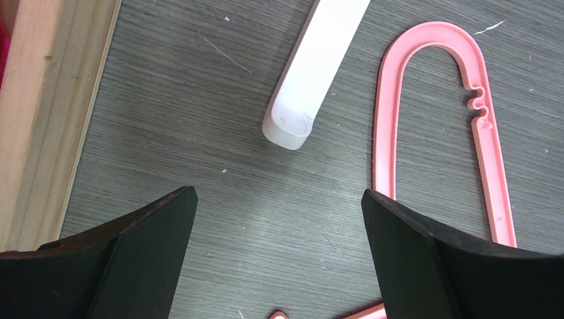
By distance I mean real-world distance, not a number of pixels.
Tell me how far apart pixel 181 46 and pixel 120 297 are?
0.511 feet

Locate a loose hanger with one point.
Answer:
(384, 127)

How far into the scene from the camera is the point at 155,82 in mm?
188

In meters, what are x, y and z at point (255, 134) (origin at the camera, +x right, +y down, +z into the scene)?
(-0.019, -0.019, 0.202)

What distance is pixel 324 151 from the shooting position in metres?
0.211

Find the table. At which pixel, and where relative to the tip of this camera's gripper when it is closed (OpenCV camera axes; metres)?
(200, 133), offset (-0.054, -0.037, 0.049)

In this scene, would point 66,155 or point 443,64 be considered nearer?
point 66,155

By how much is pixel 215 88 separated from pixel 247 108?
26 mm

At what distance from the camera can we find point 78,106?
16.7cm

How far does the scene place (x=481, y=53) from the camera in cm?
20.6

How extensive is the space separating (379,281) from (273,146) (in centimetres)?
11.4

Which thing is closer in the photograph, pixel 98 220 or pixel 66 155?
pixel 66 155

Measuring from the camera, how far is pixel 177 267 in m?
0.126

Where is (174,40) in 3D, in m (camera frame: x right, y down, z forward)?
(-0.069, -0.078, 0.185)

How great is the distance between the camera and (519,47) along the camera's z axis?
214 mm

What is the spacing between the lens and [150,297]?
0.100 metres

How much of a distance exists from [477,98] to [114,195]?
0.273m

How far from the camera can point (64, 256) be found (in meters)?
0.061

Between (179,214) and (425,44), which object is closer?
(179,214)
